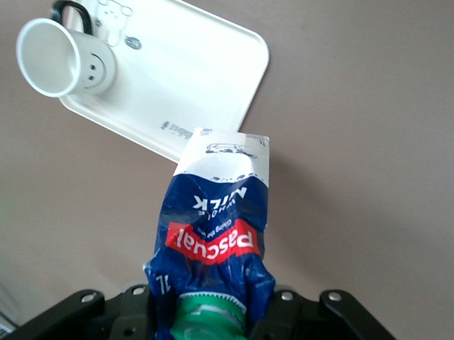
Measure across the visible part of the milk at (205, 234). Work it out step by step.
Physical size ≈ 4.8 cm
Endpoints: (157, 234), (264, 234)
Apparent size = 264 − 157 = 107 px
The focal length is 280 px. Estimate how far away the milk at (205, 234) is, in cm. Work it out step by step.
Depth = focal length × physical size / apparent size = 280 × 4.8 / 107 = 12.6 cm
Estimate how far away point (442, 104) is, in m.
0.351
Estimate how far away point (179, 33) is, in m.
0.395
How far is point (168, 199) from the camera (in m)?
0.139
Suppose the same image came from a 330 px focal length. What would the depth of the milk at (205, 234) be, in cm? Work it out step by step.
Depth = focal length × physical size / apparent size = 330 × 4.8 / 107 = 14.8 cm
